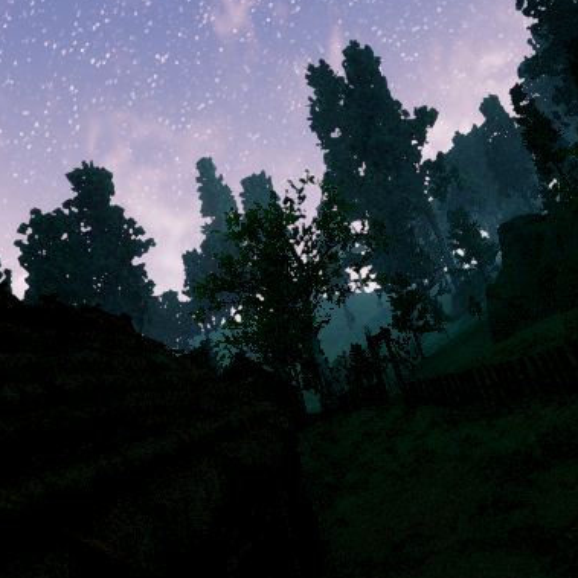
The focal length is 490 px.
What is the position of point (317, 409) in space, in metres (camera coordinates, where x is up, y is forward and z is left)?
(-18.56, 80.99, -4.95)

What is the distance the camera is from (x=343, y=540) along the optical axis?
48.7 ft

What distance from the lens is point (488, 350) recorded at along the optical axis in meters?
40.6

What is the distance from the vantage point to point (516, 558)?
9.68 metres

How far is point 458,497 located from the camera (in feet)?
43.6

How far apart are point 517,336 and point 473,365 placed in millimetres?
10654

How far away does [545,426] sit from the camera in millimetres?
12838

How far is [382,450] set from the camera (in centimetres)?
2025

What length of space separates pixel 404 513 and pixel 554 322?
28109mm

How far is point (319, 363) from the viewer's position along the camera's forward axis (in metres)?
33.8

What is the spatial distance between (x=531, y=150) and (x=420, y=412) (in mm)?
47335

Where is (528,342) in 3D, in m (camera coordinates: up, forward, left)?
(-3.60, 31.36, -15.84)

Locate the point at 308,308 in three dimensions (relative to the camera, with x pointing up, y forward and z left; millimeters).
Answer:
(-1213, 32838, -1392)

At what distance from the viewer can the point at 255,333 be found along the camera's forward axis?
186 feet

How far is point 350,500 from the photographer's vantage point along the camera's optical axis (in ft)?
56.5
